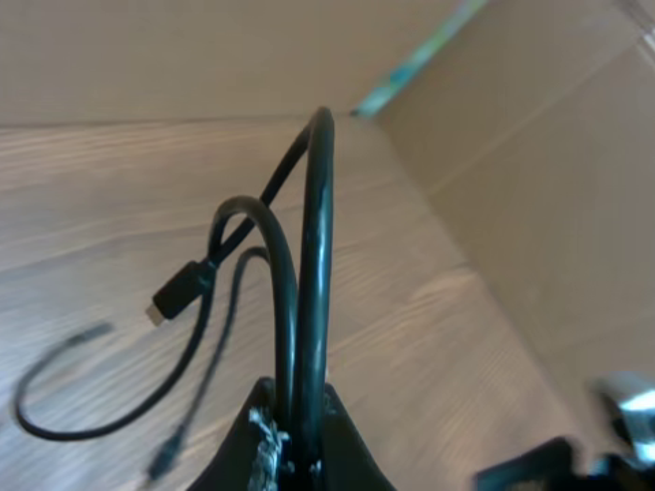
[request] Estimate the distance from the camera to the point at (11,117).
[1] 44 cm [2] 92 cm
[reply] 1
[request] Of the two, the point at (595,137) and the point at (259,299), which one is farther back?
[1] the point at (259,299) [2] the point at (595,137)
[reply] 2
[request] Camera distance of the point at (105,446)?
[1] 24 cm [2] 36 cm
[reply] 2
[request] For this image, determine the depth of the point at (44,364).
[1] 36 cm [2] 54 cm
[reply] 1
